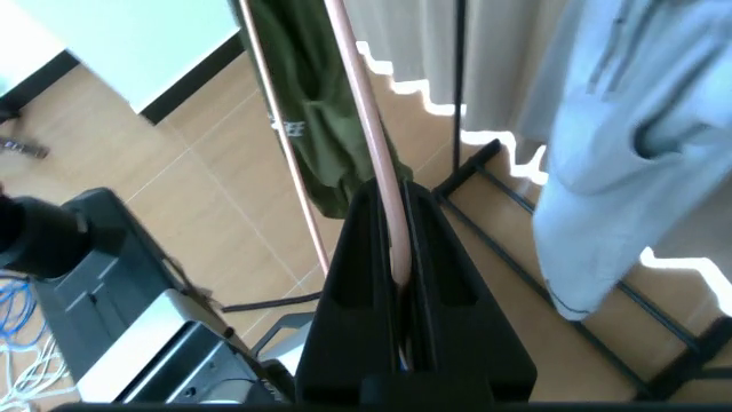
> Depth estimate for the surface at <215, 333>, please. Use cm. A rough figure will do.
approximately 40 cm
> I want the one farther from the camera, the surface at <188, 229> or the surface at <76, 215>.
the surface at <188, 229>
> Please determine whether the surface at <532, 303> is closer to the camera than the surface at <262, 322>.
yes
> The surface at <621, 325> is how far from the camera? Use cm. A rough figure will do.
approximately 95 cm
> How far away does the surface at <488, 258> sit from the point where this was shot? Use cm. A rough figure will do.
approximately 110 cm
